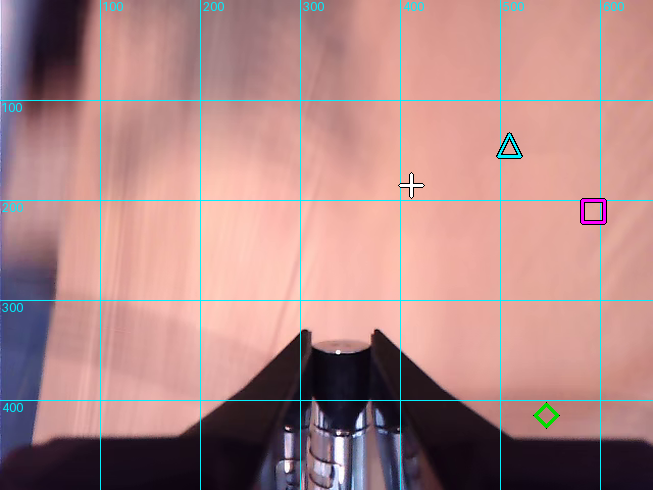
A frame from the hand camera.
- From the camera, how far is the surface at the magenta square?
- 0.252m.
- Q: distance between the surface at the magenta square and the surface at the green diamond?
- 0.111m.
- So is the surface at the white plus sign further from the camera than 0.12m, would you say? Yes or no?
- Yes.
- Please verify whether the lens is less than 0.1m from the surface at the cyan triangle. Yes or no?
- No.
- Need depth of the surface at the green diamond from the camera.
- 0.225m.
